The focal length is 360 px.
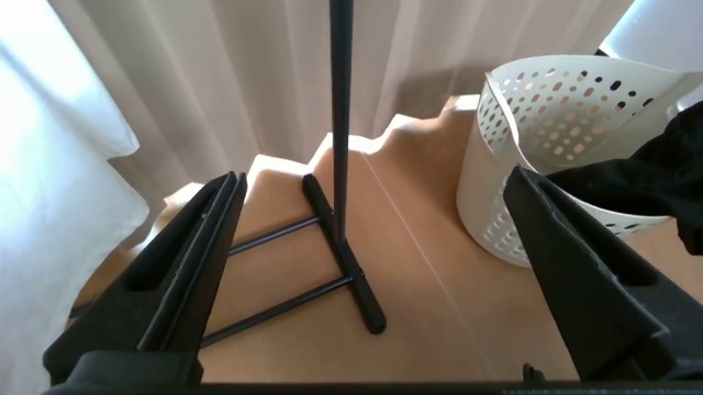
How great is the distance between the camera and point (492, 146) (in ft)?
2.63

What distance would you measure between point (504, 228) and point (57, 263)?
2.356 ft

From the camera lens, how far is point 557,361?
72.6cm

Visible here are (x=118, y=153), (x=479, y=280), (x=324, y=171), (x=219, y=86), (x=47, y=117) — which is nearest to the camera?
(x=47, y=117)

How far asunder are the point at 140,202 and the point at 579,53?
4.187ft

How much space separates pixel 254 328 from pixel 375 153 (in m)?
0.55

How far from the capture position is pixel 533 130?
0.90 metres

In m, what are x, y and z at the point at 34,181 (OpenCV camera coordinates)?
(-0.321, -0.015, 0.364)

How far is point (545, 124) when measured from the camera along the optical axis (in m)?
0.88

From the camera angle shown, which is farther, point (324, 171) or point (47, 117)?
point (324, 171)

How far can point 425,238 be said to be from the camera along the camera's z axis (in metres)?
0.87

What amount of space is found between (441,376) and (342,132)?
529 millimetres

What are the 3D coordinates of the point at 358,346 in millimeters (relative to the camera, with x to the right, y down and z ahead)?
(20, 304, 731)

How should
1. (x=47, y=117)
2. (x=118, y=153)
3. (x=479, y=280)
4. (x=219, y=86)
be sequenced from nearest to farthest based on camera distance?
(x=47, y=117) → (x=118, y=153) → (x=219, y=86) → (x=479, y=280)

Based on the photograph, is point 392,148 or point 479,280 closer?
point 479,280

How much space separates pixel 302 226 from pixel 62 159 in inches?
20.90

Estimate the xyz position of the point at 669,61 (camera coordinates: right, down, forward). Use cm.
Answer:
(88.7, -37.3, 98.8)

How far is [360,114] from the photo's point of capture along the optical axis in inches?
35.94

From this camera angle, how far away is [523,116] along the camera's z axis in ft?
2.83

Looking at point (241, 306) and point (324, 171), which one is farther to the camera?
point (324, 171)

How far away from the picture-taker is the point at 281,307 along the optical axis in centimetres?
75.1

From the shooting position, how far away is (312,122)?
2.728 ft

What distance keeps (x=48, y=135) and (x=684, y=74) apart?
99.6 centimetres
